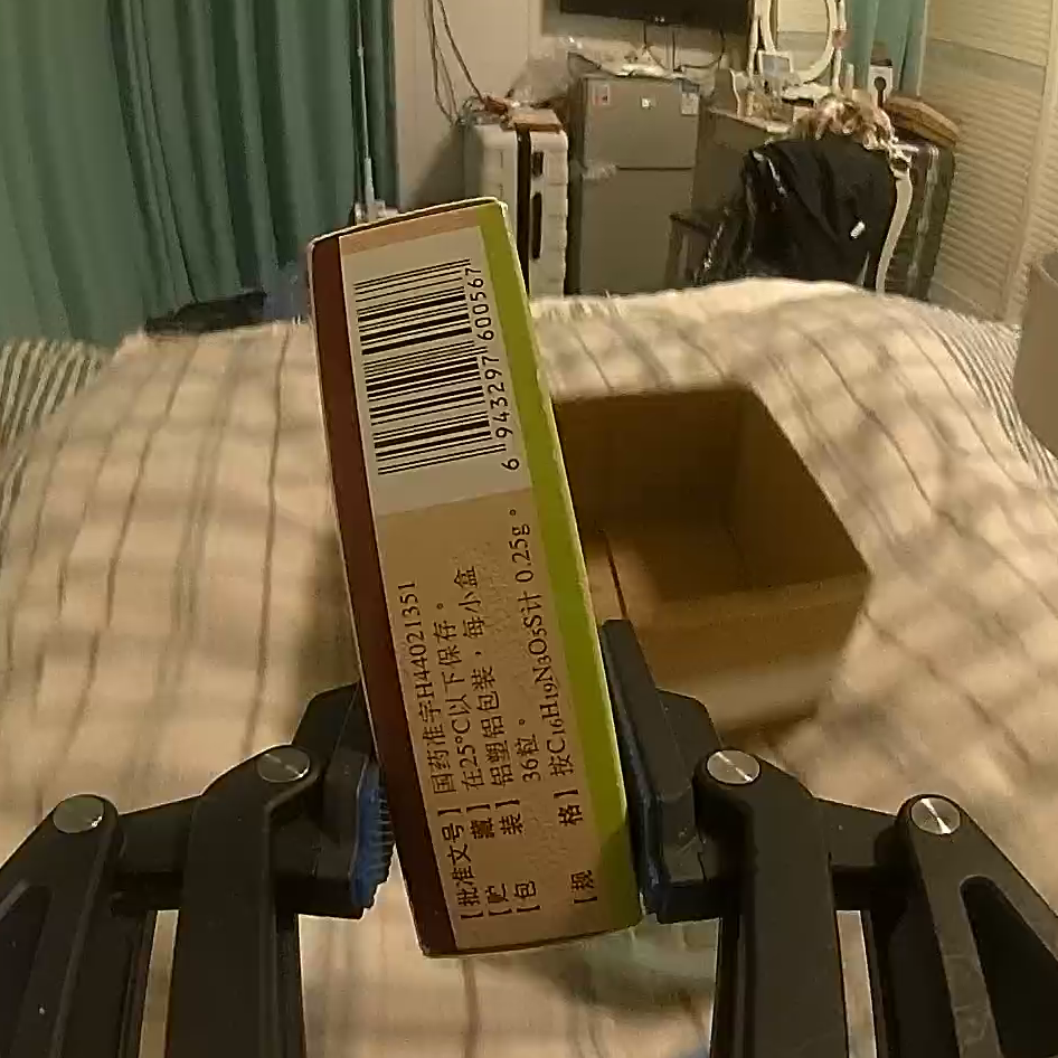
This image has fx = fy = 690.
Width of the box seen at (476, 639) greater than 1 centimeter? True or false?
true

